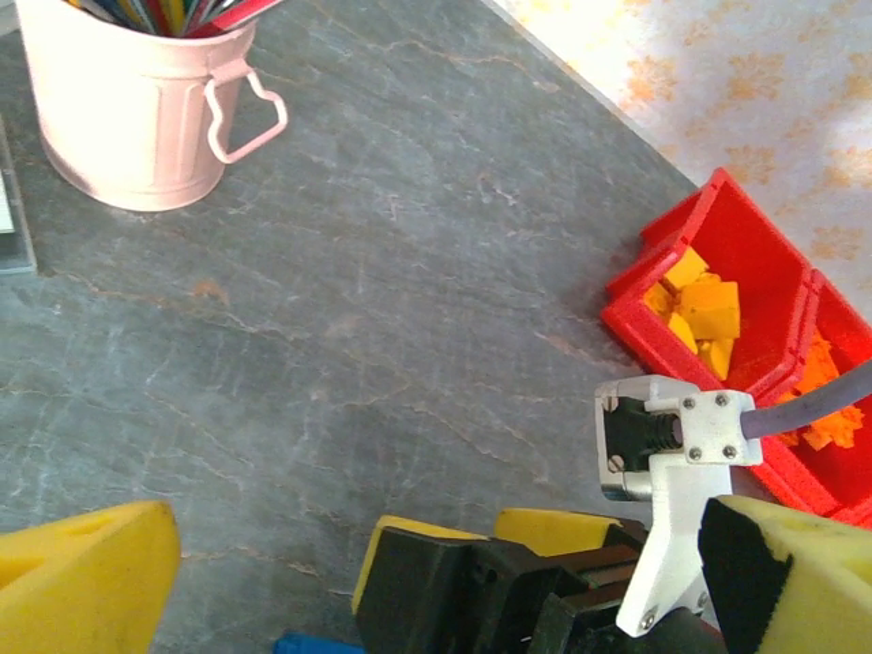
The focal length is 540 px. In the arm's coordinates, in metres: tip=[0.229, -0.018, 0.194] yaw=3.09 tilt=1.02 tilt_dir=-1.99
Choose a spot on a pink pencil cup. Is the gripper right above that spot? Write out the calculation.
Pink pencil cup: at (134, 108)
Going straight down, the gripper lands at: (235, 570)
Offset right in the image ≈ -0.082 m
Offset up in the image ≈ 0.172 m
Image right, in the arm's axes = (cos(yaw), sin(yaw)) = (cos(3.09), sin(3.09)) = (-0.999, 0.052)
Image up, in the arm's axes = (-sin(yaw), cos(yaw)) = (-0.052, -0.999)
Move = offset right × image right + offset up × image up = -0.082 × (-0.999, 0.052) + 0.172 × (-0.052, -0.999) = (0.073, -0.176) m
Goal = tip + move = (0.229, -0.018) + (0.073, -0.176) = (0.302, -0.194) m
Length of the move = √(0.073² + (-0.176)²) = 0.191 m
Lined up (within 0.02 m)? 0.191 ≥ 0.02, so no
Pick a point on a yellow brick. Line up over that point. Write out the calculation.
Yellow brick: at (706, 305)
Going straight down, the gripper lands at: (235, 570)
Offset right in the image ≈ 0.312 m
Offset up in the image ≈ 0.189 m
Image right, in the arm's axes = (cos(yaw), sin(yaw)) = (cos(3.09), sin(3.09)) = (-0.999, 0.052)
Image up, in the arm's axes = (-sin(yaw), cos(yaw)) = (-0.052, -0.999)
Move = offset right × image right + offset up × image up = 0.312 × (-0.999, 0.052) + 0.189 × (-0.052, -0.999) = (-0.322, -0.173) m
Goal = tip + move = (0.229, -0.018) + (-0.322, -0.173) = (-0.093, -0.191) m
Length of the move = √((-0.322)² + (-0.173)²) = 0.366 m
Lined up before the move (within 0.02 m)? 0.366 ≥ 0.02, so no
